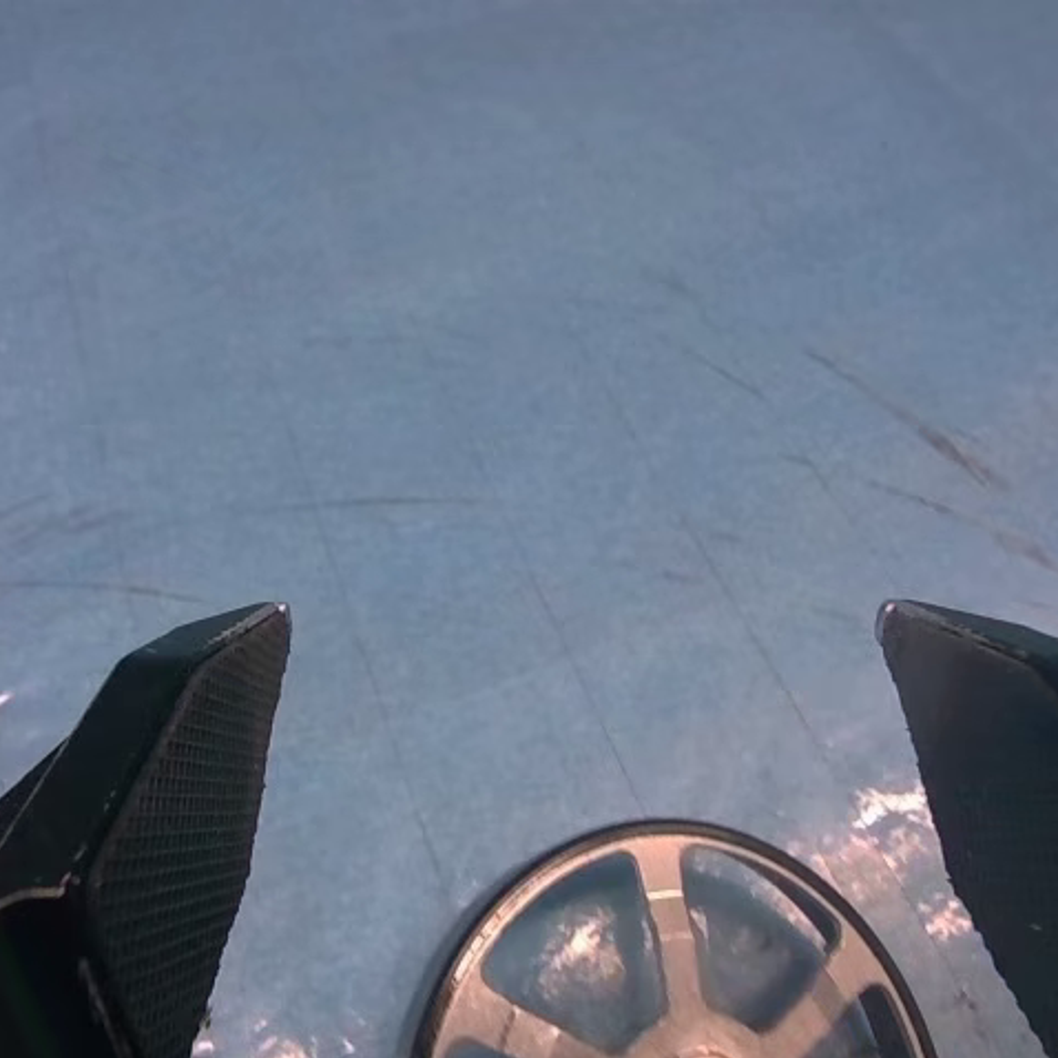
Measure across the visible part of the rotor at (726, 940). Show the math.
Actual size ≈ 7.7 cm
Edge pixels: (452, 940), (877, 940)
Size in the image = 877 − 452 = 425 px
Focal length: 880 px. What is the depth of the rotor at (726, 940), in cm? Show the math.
Distance from the camera = focal length × actual size / size in the image = 880 × 7.7 / 425 = 15.9 cm
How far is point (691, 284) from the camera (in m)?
0.264
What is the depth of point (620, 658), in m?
0.201
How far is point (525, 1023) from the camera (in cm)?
15.7
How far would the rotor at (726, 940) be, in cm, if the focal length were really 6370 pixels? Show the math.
Distance from the camera = focal length × actual size / size in the image = 6370 × 7.7 / 425 = 115.4 cm
